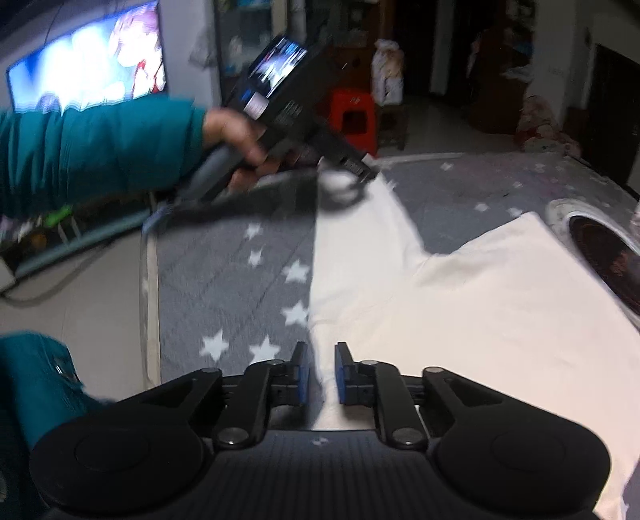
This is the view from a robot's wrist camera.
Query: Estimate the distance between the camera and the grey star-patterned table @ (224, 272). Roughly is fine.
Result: About 248mm
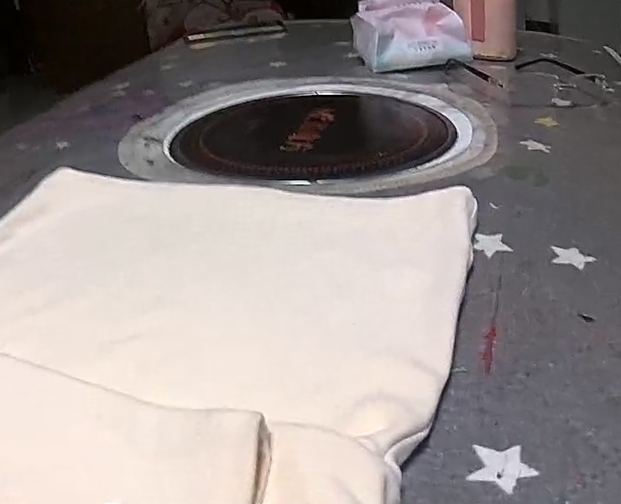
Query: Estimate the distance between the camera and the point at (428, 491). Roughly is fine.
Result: About 189mm
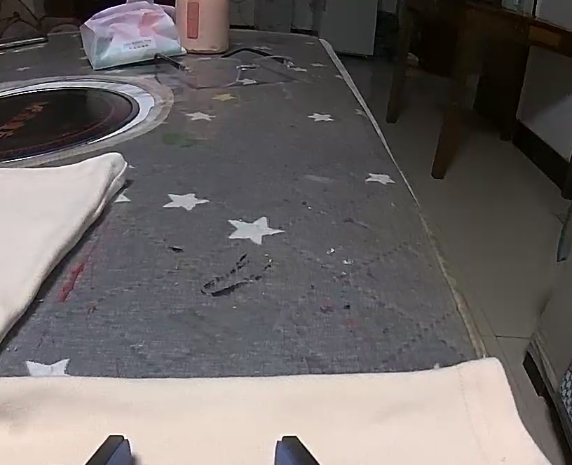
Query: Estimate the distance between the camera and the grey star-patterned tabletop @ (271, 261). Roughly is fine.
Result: About 268mm
